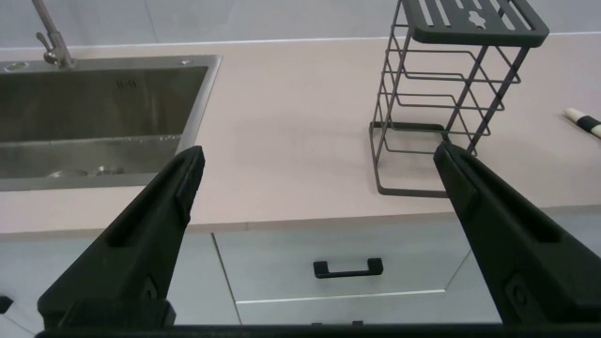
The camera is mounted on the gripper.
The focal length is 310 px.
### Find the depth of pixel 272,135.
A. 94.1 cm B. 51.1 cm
B. 51.1 cm

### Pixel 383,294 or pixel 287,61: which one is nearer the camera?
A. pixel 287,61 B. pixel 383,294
B. pixel 383,294

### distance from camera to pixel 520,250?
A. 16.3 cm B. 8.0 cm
B. 8.0 cm

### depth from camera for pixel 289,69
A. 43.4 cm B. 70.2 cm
B. 70.2 cm

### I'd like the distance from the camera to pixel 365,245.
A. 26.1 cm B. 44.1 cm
B. 44.1 cm

